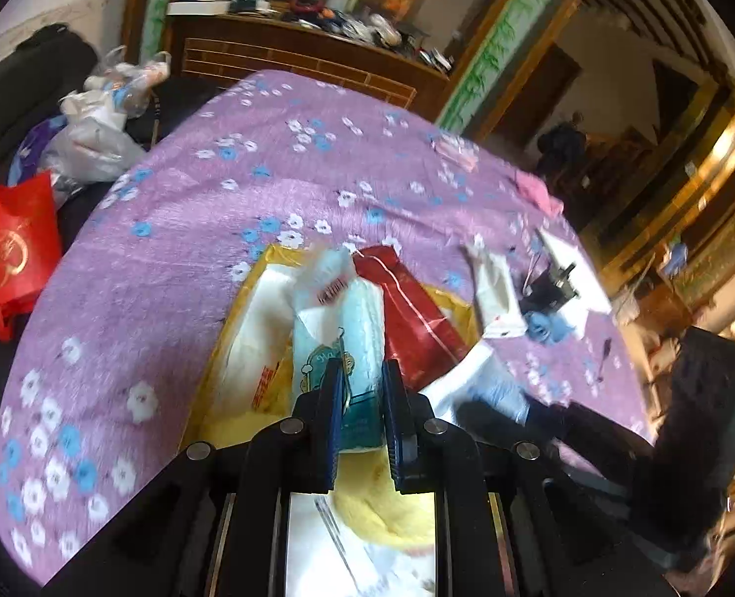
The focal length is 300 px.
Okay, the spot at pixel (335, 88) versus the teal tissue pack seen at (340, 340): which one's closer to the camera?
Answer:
The teal tissue pack seen at (340, 340).
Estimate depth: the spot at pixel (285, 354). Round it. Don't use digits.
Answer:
Twenty centimetres.
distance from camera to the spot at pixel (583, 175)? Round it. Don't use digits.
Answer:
Two hundred fifty-nine centimetres.
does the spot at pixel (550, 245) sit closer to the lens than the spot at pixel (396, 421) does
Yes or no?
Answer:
No.
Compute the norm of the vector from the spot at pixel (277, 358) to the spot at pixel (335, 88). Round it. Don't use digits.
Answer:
Sixty-two centimetres.
